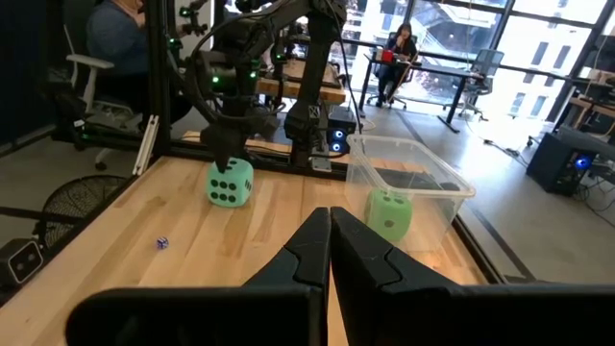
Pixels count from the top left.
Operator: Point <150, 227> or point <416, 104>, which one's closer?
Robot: Point <150, 227>.
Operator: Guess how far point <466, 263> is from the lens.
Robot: Approximately 60 cm.
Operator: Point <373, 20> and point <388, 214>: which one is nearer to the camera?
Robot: Point <388, 214>.
